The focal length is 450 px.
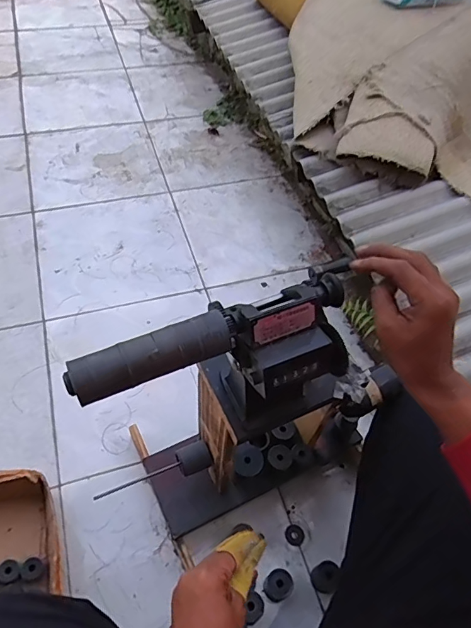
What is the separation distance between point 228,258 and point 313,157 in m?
0.353

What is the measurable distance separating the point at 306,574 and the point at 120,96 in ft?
5.483

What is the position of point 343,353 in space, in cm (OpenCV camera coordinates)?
(11.1, 4.0, 46.4)

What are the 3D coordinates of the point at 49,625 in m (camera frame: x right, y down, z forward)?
(-0.214, 0.358, 0.521)

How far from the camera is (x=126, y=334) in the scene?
108.0 cm

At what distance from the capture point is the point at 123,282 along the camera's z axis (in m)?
1.180

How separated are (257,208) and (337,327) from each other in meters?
0.476

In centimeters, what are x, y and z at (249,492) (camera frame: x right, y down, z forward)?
(2.4, 31.5, 79.9)

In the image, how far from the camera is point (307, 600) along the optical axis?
78.5cm

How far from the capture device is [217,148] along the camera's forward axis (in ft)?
5.131

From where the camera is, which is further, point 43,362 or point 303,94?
point 303,94

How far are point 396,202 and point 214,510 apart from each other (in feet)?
2.656

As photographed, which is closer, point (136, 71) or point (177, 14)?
point (136, 71)

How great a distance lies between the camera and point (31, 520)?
81.7cm

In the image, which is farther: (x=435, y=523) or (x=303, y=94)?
(x=303, y=94)

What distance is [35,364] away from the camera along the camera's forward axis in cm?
101.8

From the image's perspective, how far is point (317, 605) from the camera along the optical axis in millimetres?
779

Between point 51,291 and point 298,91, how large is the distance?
869 millimetres

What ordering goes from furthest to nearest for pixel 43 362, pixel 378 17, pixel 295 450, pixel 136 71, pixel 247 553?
pixel 136 71, pixel 378 17, pixel 43 362, pixel 295 450, pixel 247 553

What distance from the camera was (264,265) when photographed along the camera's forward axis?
1.240 meters

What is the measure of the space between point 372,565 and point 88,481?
1.813 ft

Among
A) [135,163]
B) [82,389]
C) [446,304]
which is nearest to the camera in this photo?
[82,389]

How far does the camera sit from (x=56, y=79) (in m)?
1.734
